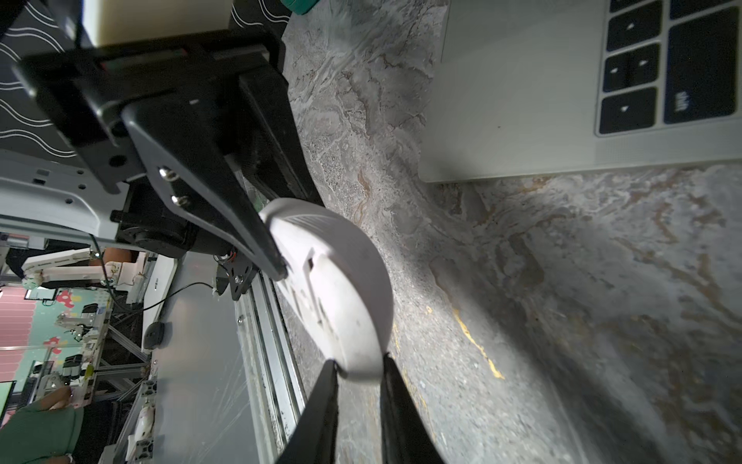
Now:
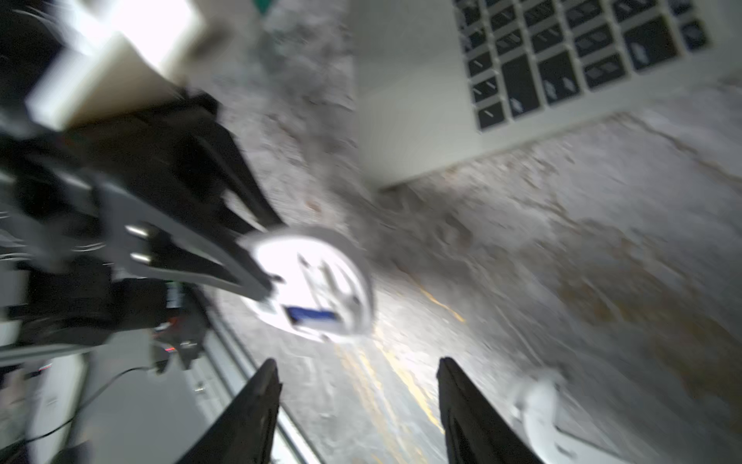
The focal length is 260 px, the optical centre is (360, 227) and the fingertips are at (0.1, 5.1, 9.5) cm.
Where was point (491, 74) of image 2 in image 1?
[651, 47]
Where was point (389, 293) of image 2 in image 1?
[419, 305]
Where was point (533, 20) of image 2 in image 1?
out of view
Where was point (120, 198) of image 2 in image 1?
[139, 136]
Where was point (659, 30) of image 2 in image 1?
out of view
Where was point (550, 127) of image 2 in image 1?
[731, 148]
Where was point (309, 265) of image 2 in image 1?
[309, 267]
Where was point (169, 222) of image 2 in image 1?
[186, 173]
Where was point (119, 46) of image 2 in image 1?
out of view
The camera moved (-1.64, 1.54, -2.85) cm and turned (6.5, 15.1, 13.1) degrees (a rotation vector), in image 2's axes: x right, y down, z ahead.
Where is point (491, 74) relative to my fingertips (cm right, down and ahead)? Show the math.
In image 1: (651, 47)
Lens distortion: small
With the camera's turn undone = (651, 47) rotated by (-6.5, -15.1, -13.1) degrees = (487, 77)
Shift in x = 487 - 491 = -4 px, too small to triangulate
Depth by eye ≈ 17.6 cm
Right of the camera ≈ 8.9 cm
Down from the camera ≈ -9.6 cm
Offset = (right, down, depth) - fingertips = (8.9, -9.6, 17.6) - (0.1, 5.1, 9.5) = (8.8, -14.7, 8.1) cm
Would closing now pinch that exact spot? no
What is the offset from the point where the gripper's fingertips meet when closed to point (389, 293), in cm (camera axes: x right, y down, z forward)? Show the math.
In image 1: (419, 305)
Lens distortion: small
With the camera's turn undone = (419, 305) rotated by (-6.5, -15.1, -13.1) degrees = (370, 327)
Shift in y = 327 - 293 = 34 px
Pixels from centre = 327 - 227 = 100 px
Depth = (focal length · move down - pixels from centre · move ahead) / shift = (260 · 1.54 - 100 · (-2.85)) / 34 = (400.4 - (-285)) / 34 = 685.4 / 34 = 20.2 cm
Right of the camera ≈ 2.3 cm
Down from the camera ≈ 4.8 cm
Offset = (right, down, depth) - fingertips = (2.3, 4.8, 20.2) - (0.1, 5.1, 9.5) = (2.2, -0.3, 10.7) cm
Would closing now pinch that exact spot? no
